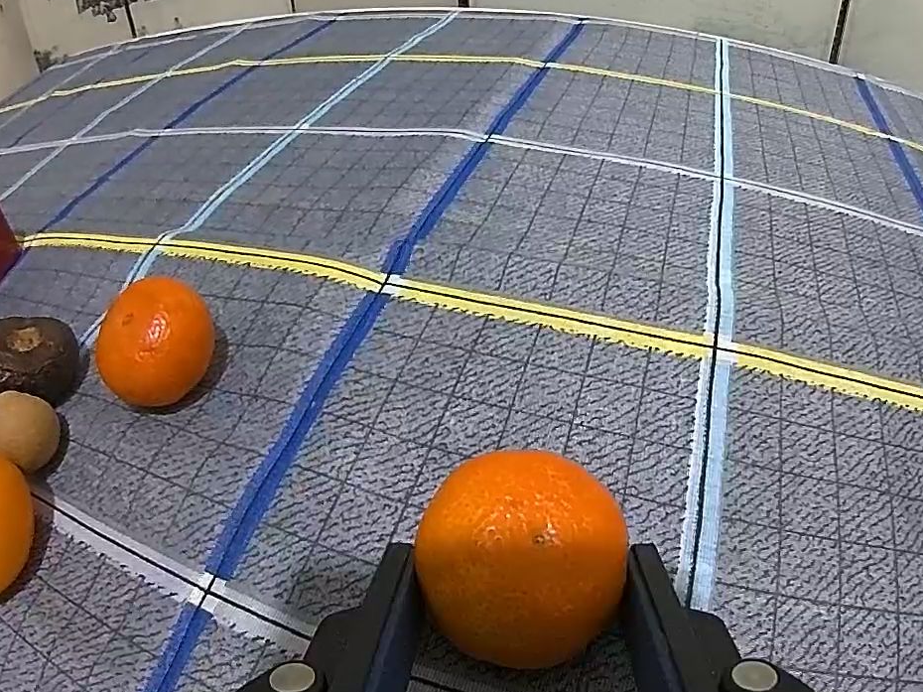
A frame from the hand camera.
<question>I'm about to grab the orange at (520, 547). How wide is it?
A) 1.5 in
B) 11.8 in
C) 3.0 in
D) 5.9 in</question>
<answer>A</answer>
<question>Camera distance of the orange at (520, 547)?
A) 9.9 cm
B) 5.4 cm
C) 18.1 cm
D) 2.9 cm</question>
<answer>A</answer>
